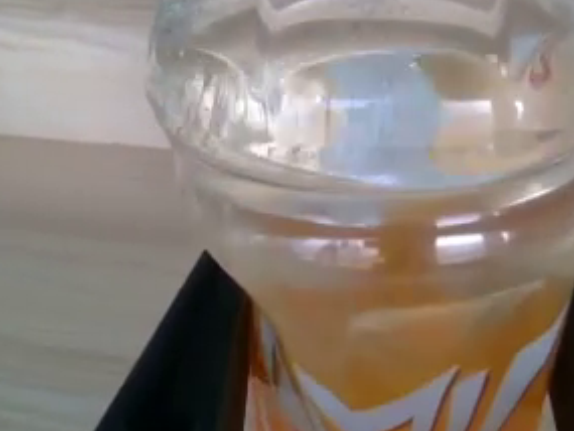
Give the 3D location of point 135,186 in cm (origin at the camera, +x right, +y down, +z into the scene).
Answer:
(-9.7, -1.8, 44.5)

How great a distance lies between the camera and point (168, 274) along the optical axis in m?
0.35

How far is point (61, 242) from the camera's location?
1.242 ft

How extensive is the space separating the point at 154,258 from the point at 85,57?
0.720ft

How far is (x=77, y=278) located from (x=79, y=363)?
6.8cm

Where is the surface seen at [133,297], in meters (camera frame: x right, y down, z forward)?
(-0.074, 0.041, 0.330)

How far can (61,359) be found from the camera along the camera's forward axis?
291 millimetres

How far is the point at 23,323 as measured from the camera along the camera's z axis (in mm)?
315

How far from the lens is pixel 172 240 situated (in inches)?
14.91

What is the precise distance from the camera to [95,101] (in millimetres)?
528

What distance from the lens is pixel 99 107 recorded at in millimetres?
529

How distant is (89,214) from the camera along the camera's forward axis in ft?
1.35

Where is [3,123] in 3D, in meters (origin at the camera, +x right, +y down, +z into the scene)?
(-0.225, -0.072, 0.557)

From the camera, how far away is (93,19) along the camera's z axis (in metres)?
0.50
